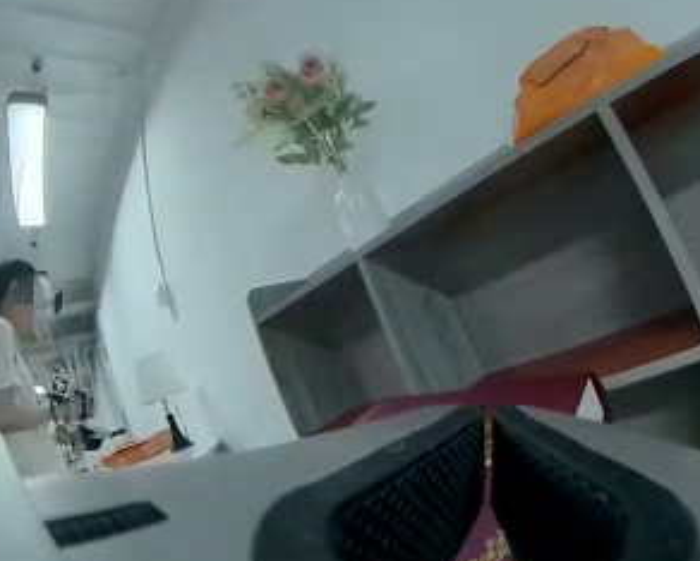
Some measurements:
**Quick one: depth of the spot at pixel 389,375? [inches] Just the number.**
25.2

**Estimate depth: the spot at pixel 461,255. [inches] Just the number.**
18.9

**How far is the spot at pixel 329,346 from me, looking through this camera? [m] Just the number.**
0.736

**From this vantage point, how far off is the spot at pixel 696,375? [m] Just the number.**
0.270

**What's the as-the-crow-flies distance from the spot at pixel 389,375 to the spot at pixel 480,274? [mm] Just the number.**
268

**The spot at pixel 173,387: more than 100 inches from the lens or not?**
No.

